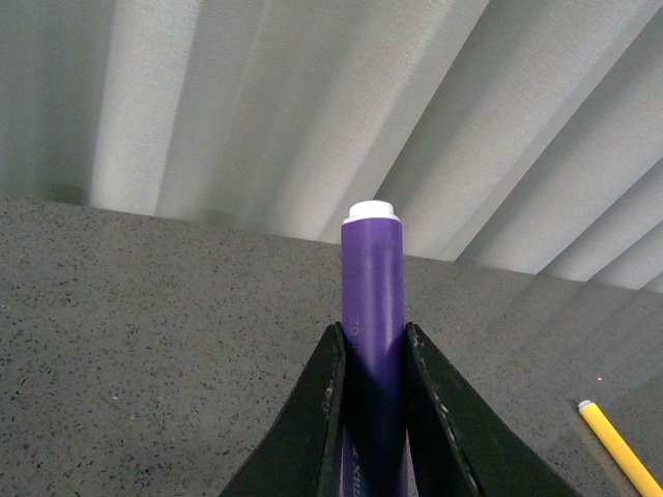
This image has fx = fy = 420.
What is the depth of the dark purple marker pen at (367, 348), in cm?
9.2
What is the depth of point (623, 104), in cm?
42.8
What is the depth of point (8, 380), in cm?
20.2
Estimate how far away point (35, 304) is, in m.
0.238
